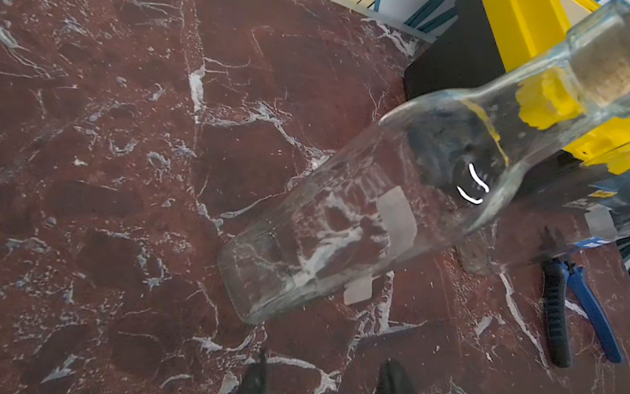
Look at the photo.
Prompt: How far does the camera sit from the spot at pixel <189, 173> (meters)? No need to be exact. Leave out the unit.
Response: 0.31

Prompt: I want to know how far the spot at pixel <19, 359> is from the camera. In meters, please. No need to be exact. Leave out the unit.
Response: 0.23

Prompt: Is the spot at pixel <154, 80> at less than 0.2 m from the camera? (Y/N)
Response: N

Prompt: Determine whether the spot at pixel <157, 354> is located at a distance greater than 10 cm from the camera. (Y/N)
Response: Y

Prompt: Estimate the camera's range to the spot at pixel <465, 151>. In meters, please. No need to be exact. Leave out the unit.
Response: 0.15

